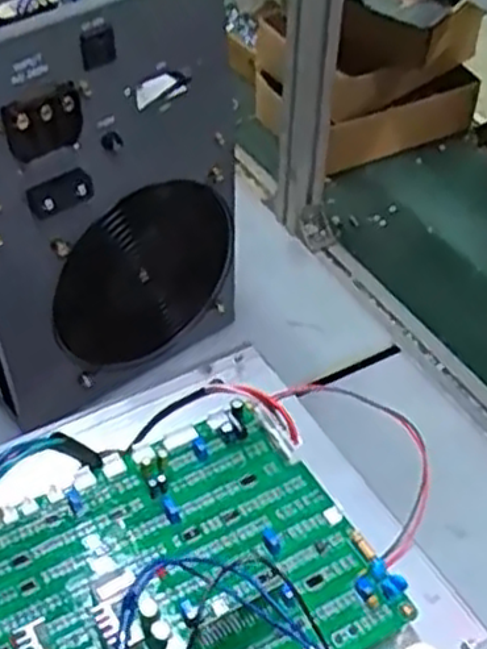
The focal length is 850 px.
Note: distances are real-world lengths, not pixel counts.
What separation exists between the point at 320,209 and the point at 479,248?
26.6cm

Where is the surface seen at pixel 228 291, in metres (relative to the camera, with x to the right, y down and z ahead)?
(-0.016, -0.032, 0.885)

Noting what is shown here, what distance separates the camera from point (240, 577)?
0.426 m

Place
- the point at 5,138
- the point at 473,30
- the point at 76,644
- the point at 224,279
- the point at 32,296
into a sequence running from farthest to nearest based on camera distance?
1. the point at 473,30
2. the point at 224,279
3. the point at 32,296
4. the point at 5,138
5. the point at 76,644

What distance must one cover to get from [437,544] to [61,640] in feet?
1.396

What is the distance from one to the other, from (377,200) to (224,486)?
715 mm

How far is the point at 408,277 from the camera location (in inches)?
39.05

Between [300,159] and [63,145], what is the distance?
0.385 m

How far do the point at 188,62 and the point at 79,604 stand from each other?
1.463 ft

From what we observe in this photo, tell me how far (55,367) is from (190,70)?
11.56 inches

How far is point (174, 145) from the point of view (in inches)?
28.49

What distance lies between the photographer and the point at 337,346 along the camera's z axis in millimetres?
916

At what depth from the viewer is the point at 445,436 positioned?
0.798 meters

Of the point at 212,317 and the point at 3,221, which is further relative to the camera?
the point at 212,317

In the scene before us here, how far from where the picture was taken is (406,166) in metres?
1.144

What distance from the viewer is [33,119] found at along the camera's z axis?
0.617m

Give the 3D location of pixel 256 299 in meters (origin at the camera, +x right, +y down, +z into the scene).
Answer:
(0.013, -0.026, 0.971)

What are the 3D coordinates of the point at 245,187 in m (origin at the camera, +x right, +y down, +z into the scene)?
(0.002, -0.166, 1.066)

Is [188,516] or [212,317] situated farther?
[212,317]

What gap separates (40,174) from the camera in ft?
2.103

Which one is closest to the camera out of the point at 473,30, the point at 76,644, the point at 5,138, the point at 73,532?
the point at 76,644

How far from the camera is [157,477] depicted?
17.97 inches

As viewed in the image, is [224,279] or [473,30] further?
[473,30]
